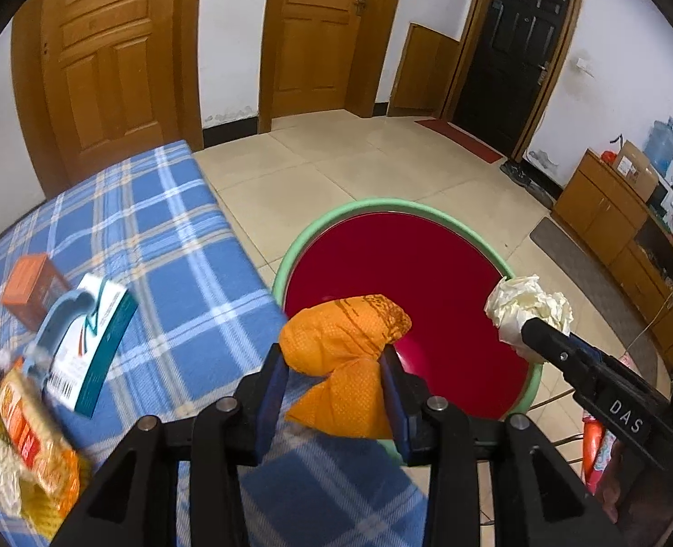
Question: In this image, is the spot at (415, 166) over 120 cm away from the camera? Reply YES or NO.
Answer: YES.

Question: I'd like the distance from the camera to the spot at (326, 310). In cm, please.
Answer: 11.9

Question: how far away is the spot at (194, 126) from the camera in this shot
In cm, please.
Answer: 123.0

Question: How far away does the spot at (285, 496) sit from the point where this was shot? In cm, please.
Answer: 10.4

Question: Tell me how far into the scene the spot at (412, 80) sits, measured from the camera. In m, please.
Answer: 1.900

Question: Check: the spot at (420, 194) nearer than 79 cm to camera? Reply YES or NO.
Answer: NO.

